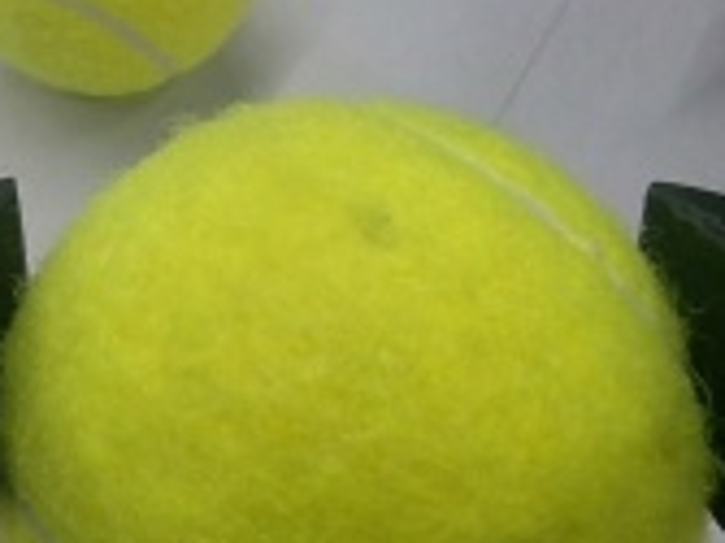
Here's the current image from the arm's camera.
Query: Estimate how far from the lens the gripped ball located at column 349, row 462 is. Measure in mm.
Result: 76 mm
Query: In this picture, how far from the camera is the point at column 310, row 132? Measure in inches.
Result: 3.6 in
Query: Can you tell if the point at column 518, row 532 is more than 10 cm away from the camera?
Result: Nope
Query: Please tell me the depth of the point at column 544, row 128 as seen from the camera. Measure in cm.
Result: 23.9 cm
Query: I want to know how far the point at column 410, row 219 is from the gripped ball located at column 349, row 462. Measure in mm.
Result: 22 mm
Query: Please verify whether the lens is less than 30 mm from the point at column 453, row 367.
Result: Nope
